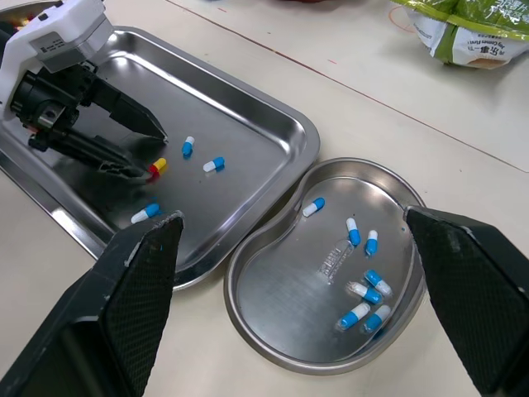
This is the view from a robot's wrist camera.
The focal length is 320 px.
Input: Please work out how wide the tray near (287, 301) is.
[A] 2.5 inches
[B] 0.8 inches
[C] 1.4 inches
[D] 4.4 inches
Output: D
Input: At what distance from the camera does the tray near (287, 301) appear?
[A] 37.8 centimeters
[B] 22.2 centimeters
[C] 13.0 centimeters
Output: B
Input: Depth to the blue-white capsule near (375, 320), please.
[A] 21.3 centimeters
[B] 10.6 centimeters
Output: A
